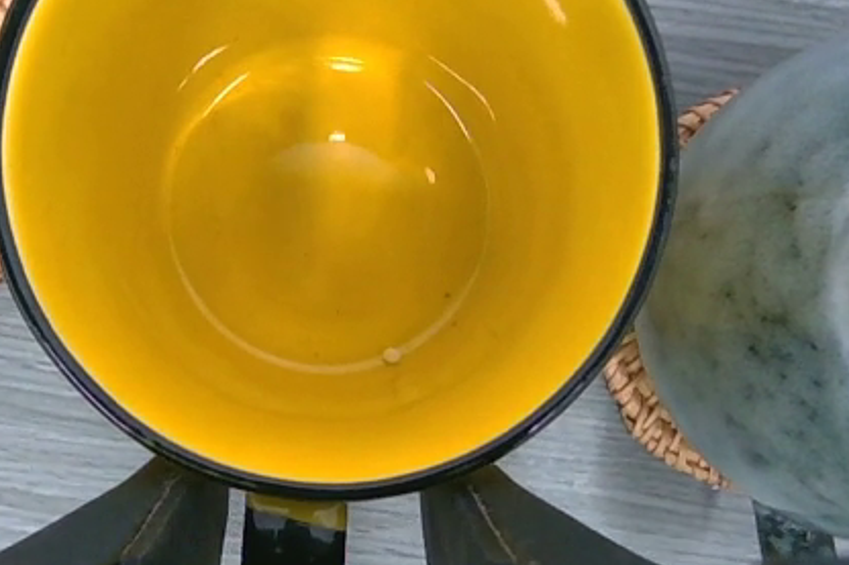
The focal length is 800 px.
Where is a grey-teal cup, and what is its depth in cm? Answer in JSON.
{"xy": [819, 323], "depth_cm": 11.1}
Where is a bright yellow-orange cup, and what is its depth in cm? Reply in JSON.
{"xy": [329, 141], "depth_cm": 15.1}
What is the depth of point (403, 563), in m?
0.200
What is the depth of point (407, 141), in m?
0.149
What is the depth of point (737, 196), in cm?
12.9
